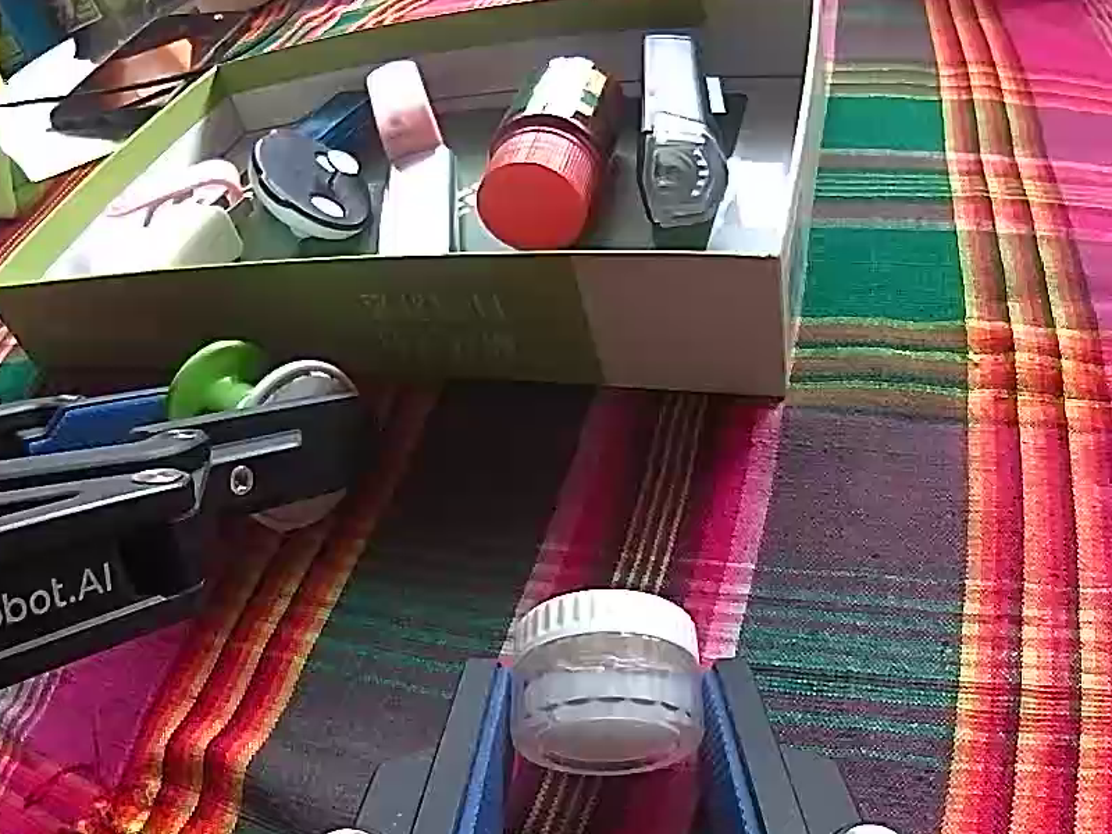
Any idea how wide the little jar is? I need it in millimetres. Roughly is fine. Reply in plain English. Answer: A grasp on the little jar requires a jaw opening of about 26 mm.
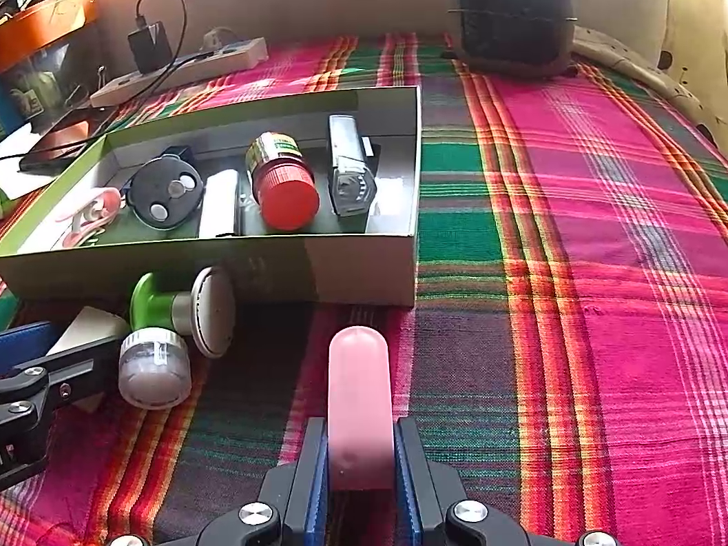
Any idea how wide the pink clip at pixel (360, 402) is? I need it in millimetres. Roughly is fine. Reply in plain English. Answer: A grasp on the pink clip at pixel (360, 402) requires a jaw opening of about 17 mm.
